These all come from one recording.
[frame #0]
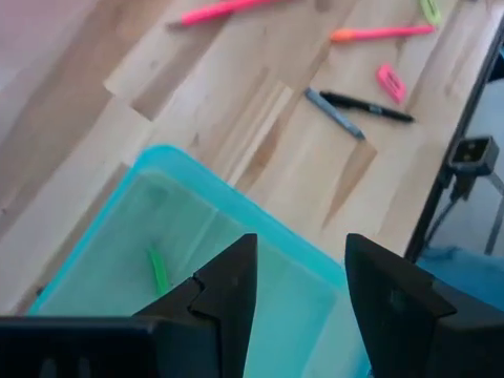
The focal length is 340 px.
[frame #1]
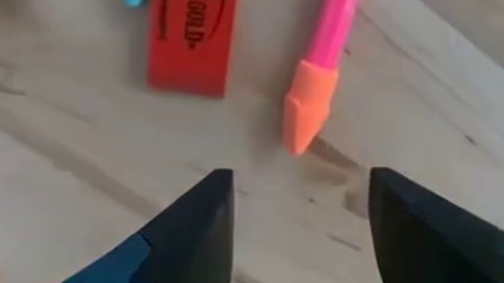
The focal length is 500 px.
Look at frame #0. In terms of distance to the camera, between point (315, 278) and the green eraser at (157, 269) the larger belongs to point (315, 278).
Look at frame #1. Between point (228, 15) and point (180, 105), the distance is 0.03 m.
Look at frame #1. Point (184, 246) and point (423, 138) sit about 0.09 m from each other.
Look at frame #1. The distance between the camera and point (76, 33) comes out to 0.13 m.
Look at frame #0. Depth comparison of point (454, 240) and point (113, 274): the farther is point (454, 240).
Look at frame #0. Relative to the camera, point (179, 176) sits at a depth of 0.29 m.
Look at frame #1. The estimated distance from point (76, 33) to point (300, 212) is 0.08 m.
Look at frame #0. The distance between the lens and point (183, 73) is 0.30 m.
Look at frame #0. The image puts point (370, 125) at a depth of 0.39 m.
